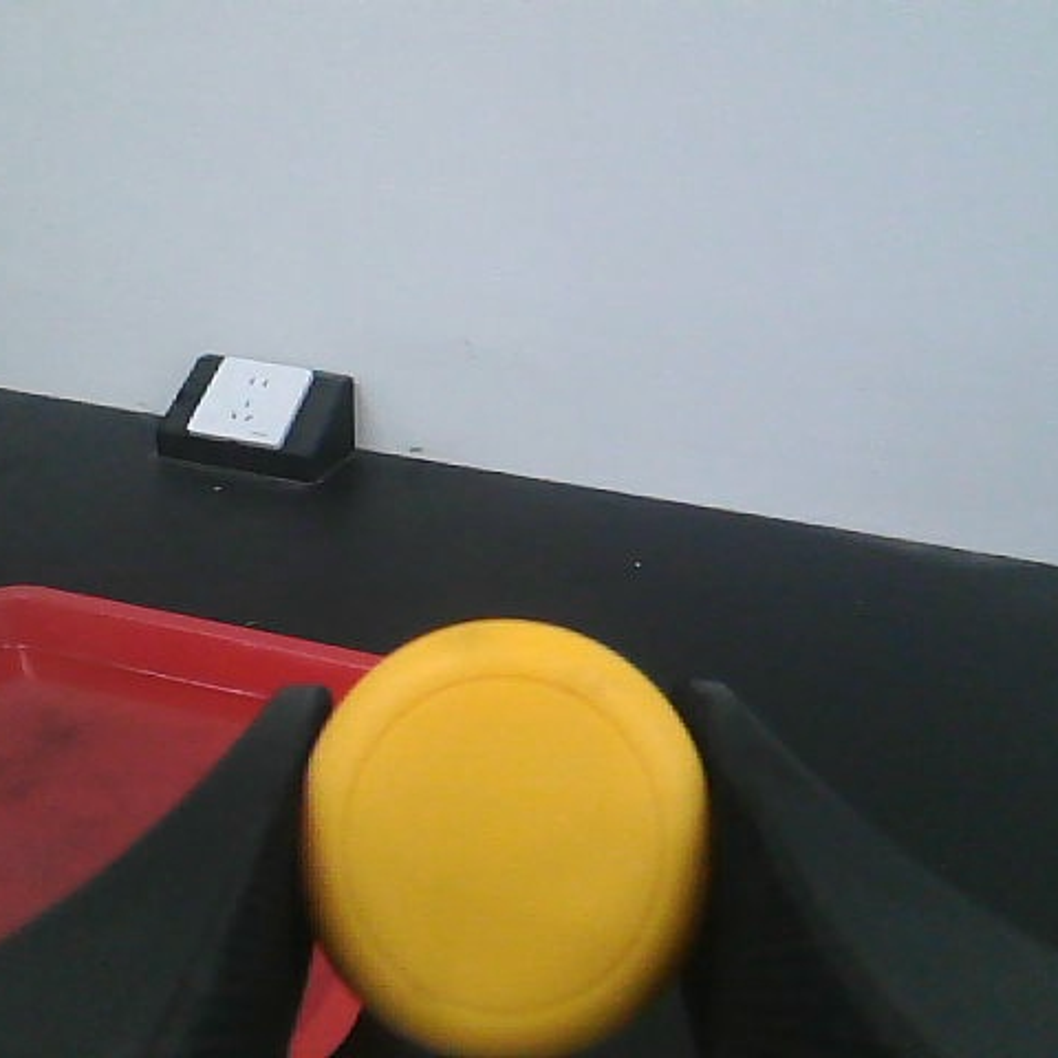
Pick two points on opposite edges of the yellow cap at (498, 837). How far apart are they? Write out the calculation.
Real size ≈ 3.5 cm
Endpoints: (307, 837), (706, 837)
Apparent size = 706 − 307 = 399 px
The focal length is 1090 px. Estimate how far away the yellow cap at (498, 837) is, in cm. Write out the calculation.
Distance from the camera = focal length × real size / apparent size = 1090 × 3.5 / 399 = 9.6 cm
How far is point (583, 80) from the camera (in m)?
0.812
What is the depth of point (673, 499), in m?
0.923
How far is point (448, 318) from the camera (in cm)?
91.9
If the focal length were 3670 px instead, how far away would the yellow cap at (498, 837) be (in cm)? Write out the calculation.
Distance from the camera = focal length × real size / apparent size = 3670 × 3.5 / 399 = 32.2 cm
